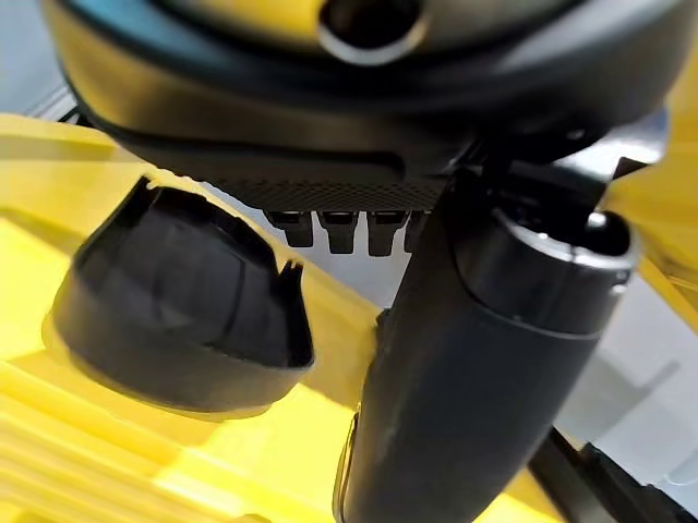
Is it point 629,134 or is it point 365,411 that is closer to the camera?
point 629,134

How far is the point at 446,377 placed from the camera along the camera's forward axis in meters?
0.073

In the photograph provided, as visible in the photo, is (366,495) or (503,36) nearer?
(503,36)

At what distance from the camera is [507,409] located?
73mm

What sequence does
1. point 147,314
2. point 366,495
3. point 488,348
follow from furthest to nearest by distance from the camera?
1. point 147,314
2. point 366,495
3. point 488,348

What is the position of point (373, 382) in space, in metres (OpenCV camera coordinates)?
(0.002, 0.030, 0.093)

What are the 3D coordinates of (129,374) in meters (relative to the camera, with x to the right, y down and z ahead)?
(-0.113, 0.047, 0.158)

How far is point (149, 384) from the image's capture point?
0.159 m

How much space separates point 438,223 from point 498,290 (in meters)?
0.018

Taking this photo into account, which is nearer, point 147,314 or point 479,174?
point 479,174

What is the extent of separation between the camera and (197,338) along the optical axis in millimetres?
159

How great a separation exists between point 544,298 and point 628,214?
39.3cm

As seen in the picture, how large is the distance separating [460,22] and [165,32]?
0.124 ft

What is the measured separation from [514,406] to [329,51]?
0.074 meters

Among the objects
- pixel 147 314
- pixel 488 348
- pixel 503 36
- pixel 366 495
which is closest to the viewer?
pixel 503 36

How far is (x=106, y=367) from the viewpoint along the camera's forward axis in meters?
0.159

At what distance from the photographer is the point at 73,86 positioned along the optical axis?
0.174ft

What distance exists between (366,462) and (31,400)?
0.520ft

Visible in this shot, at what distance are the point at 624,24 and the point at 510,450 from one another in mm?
81

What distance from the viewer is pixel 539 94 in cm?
4.7

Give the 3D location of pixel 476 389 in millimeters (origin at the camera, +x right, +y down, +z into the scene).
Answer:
(24, 25, 72)

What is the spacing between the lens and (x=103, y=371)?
0.159m

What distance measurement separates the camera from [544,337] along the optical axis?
2.52 inches
